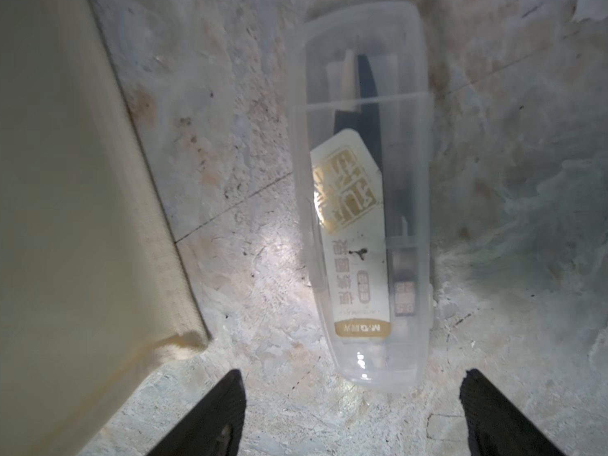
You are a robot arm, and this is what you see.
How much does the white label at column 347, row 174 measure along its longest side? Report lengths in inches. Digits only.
3

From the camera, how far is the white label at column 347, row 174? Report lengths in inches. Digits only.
4

